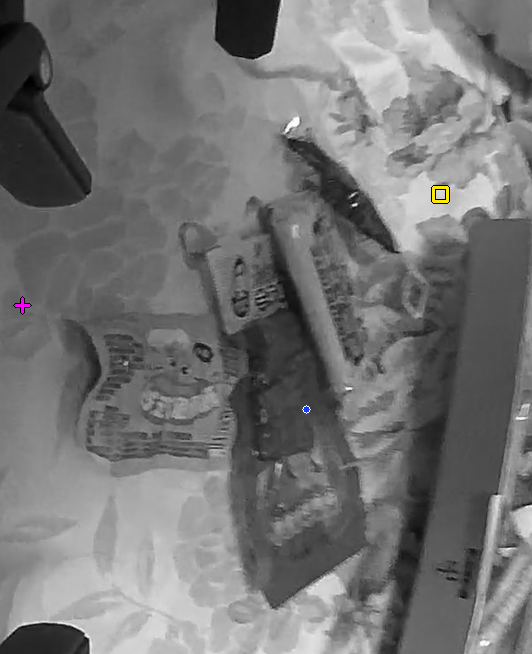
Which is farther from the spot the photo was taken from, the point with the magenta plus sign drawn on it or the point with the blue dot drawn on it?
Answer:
The point with the blue dot drawn on it
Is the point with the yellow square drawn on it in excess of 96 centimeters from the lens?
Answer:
No
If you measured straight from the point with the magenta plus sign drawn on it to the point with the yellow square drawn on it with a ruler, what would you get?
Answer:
28.0 centimeters
